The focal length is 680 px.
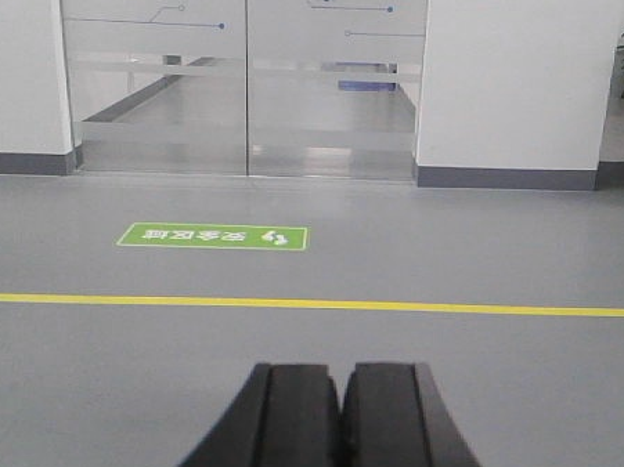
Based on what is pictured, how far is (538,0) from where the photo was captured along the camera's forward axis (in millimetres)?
3250

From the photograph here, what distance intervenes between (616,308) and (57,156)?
2.737 metres

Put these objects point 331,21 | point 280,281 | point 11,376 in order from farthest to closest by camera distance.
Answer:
point 331,21 > point 280,281 > point 11,376

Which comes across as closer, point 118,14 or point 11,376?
point 11,376

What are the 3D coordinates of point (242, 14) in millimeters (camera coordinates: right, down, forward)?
(-341, -1092, 3365)

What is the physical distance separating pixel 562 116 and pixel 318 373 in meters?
3.583

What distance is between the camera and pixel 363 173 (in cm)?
360.3

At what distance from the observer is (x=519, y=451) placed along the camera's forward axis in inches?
60.69

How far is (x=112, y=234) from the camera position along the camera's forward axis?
9.151ft

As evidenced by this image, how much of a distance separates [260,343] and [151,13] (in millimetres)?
2103

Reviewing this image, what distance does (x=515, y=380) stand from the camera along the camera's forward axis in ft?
5.943

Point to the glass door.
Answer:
(248, 49)

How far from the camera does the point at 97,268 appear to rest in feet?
8.044

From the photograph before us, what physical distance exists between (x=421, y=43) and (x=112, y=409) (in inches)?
95.24

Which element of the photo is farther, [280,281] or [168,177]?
[168,177]

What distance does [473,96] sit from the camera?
11.186ft

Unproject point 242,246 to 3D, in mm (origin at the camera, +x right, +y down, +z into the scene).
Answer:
(-269, 52, 2686)

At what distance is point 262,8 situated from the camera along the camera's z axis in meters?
3.349
